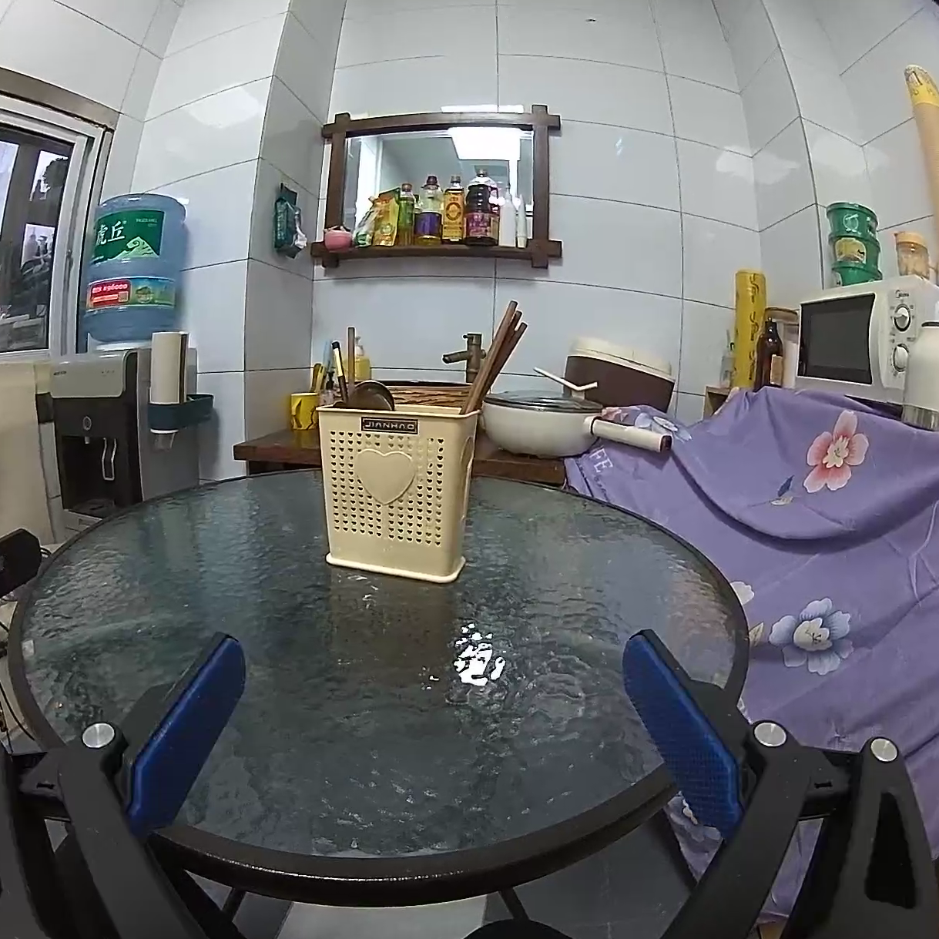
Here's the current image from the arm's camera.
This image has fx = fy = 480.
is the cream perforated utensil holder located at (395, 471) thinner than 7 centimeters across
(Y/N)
N

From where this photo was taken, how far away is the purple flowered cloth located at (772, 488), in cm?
The purple flowered cloth located at (772, 488) sits about 73.8 centimeters away.

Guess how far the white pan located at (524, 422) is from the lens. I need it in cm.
99.6 centimeters or so.

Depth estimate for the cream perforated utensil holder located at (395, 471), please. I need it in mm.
I'd say 420 millimeters.

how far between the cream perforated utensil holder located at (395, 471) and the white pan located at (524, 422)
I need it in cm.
Roughly 63.5 centimeters.

